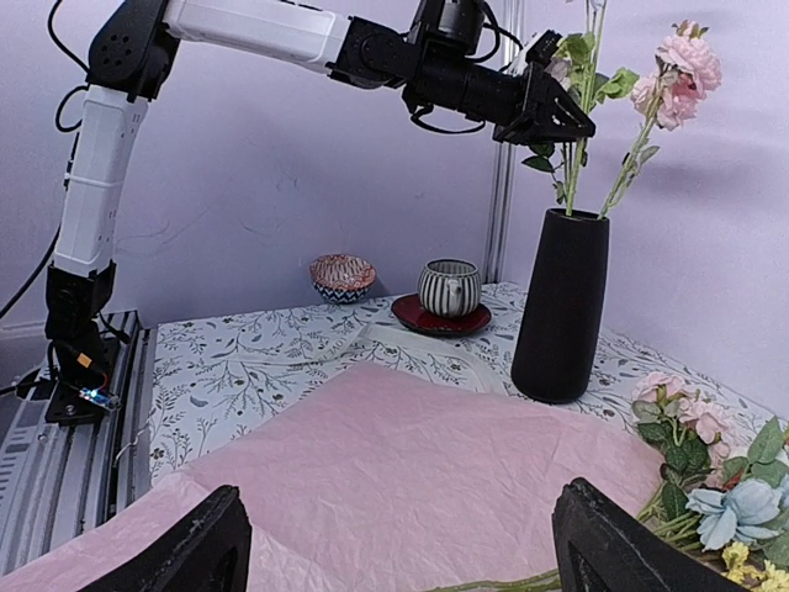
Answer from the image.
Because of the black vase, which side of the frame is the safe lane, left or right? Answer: Left.
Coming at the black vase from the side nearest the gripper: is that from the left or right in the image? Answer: Left.
